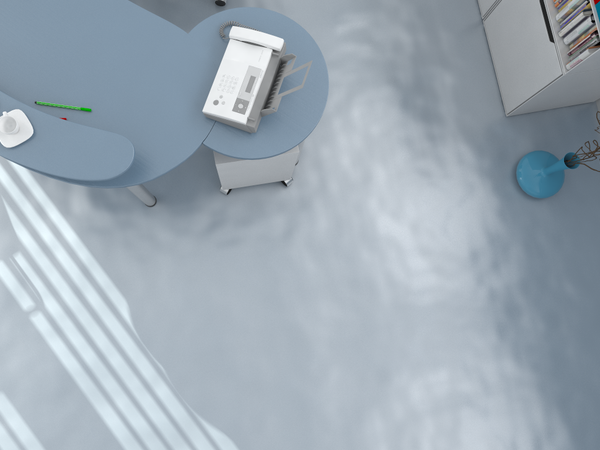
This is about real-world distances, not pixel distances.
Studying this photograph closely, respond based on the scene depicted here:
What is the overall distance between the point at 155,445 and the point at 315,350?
896 mm

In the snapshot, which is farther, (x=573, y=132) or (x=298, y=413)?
(x=573, y=132)

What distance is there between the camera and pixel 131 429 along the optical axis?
105 inches

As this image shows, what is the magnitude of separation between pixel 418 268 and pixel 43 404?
6.48ft

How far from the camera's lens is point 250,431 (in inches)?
107

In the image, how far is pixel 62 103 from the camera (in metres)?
2.08

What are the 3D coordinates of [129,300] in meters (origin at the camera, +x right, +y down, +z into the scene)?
(-0.85, 0.38, 2.74)

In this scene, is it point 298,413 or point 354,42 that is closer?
point 298,413

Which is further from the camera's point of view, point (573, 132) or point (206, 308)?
point (573, 132)

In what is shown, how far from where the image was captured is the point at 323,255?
9.36 feet

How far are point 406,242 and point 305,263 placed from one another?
1.79 feet

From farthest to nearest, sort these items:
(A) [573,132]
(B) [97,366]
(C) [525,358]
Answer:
(A) [573,132] → (C) [525,358] → (B) [97,366]

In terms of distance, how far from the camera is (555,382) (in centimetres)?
287

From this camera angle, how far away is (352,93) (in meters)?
2.98

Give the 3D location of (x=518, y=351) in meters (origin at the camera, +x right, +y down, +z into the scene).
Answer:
(1.14, 0.66, 2.87)

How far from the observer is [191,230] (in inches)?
111

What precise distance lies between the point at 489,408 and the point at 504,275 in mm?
690

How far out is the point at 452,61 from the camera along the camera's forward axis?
3.06m

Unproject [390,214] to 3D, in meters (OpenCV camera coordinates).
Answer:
(0.48, -0.05, 2.91)

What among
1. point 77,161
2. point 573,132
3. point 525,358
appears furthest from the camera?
point 573,132

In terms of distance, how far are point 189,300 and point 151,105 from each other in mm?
1066

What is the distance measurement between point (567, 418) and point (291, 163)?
1943mm

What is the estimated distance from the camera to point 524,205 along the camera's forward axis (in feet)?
9.78
